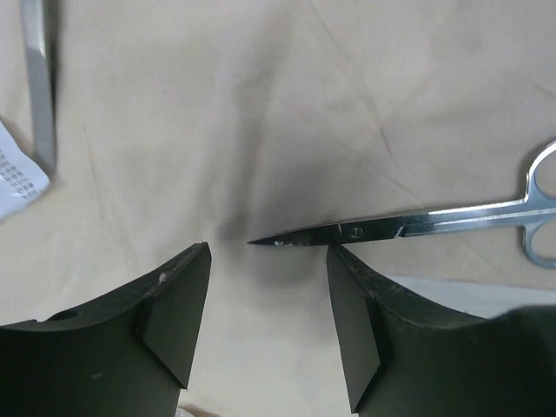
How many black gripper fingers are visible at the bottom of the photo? Two
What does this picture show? A two-fingered black gripper is above a pale, wrinkled cloth with metal scissors on the right, and part of another metal tool and a white item with print on the left.
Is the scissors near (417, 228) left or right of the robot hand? right
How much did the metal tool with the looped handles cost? The photo can't show what it cost.
